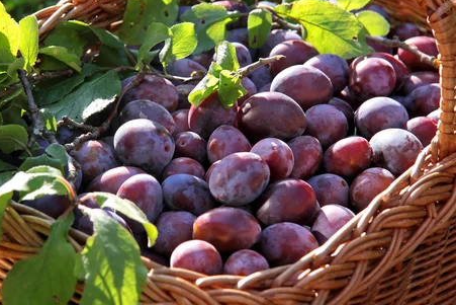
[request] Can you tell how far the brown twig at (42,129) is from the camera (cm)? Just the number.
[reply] 70.5
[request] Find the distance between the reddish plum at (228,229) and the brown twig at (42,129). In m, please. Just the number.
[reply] 0.140
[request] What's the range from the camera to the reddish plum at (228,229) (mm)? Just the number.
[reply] 641
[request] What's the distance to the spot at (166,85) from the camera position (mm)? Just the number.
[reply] 760
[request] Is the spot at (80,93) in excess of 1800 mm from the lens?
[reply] no
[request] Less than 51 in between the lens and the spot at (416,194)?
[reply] yes
